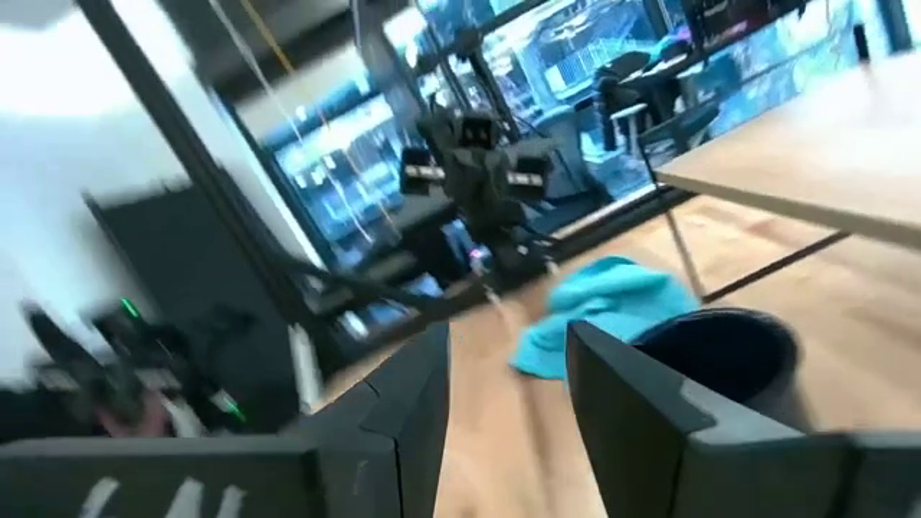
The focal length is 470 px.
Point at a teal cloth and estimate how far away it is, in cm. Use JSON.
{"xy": [622, 295], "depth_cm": 51.6}
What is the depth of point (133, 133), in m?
3.276
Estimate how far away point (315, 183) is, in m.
3.785
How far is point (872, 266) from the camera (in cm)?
39.3
